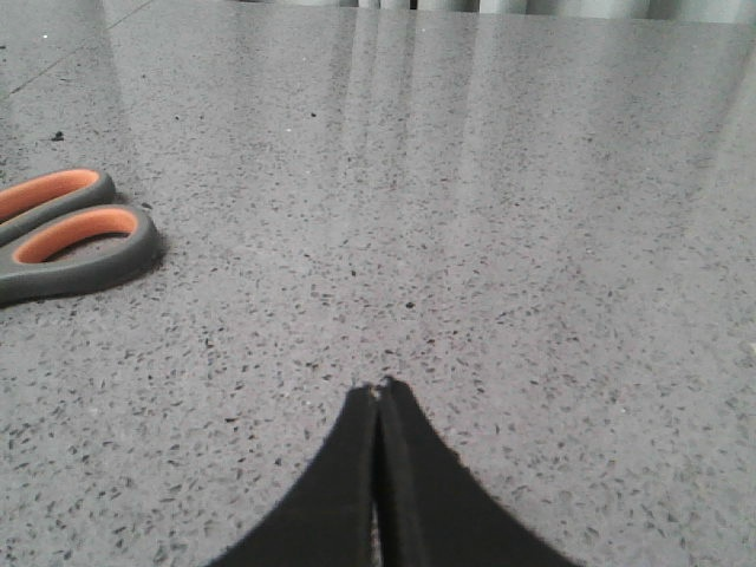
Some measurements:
Compared with the jaws, is the scissors located at 51,212 on the left or the right?
=> Left
How far forward until the jaws are level with the scissors located at 51,212? Report lengths in inches.
=> 4.9 inches
Determine, in the wrist camera frame, whether the TCP must shift up or down to point straight at the scissors located at 51,212.
=> Up
